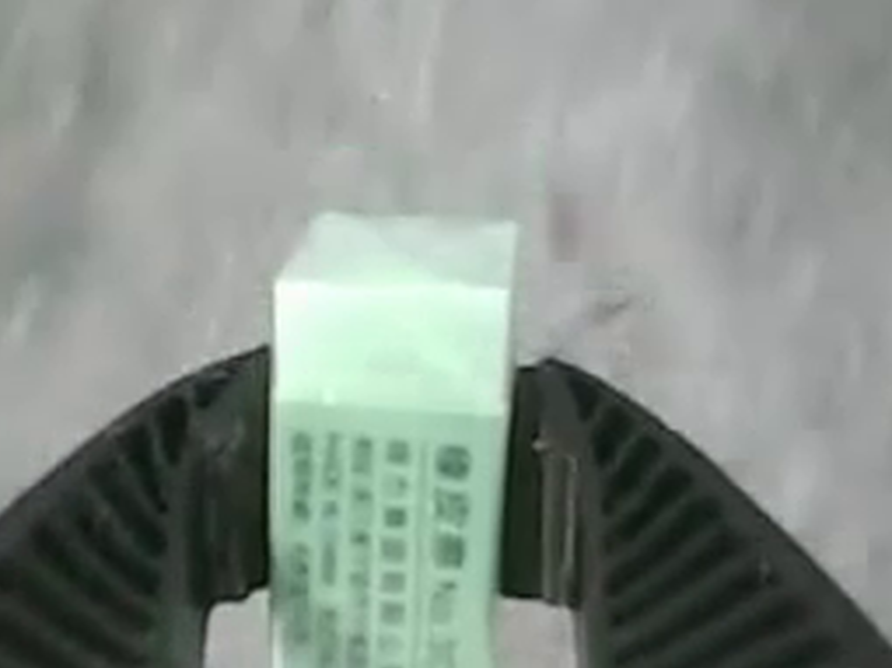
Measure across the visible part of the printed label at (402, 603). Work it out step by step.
Physical size ≈ 1.8 cm
Edge pixels: (272, 600), (492, 606)
Size in pixels = √((492 − 272)² + (606 − 600)²) = 220 px
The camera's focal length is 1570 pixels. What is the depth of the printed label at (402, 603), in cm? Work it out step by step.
Depth = focal length × physical size ÷ size in pixels = 1570 × 1.8 ÷ 220 = 12.8 cm
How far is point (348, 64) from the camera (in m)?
0.195
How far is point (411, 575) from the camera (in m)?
0.123
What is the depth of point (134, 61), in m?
0.193
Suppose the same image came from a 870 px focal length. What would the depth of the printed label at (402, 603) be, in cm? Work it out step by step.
Depth = focal length × physical size ÷ size in pixels = 870 × 1.8 ÷ 220 = 7.1 cm
